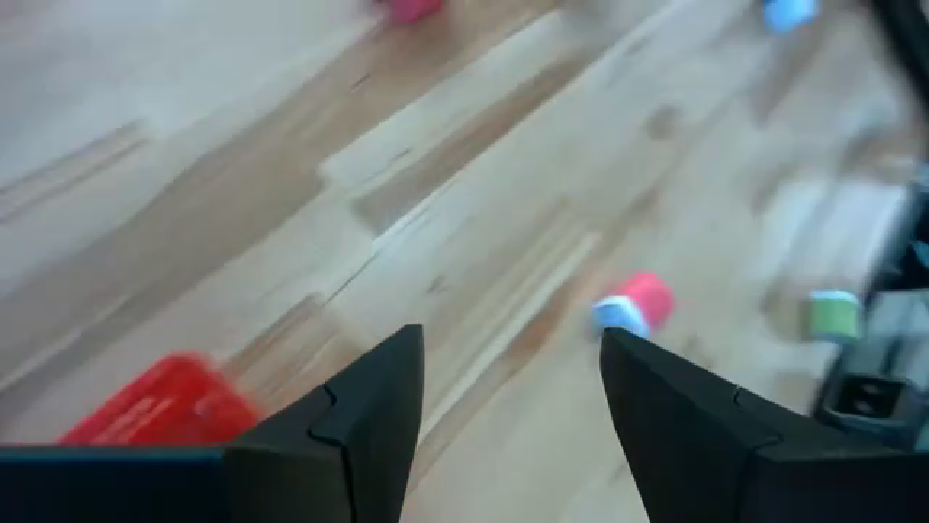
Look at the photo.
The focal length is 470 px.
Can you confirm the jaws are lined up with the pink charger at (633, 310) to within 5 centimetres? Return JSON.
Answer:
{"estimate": false}
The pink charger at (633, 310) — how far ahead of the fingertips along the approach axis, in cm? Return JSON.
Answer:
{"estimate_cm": 14.3}
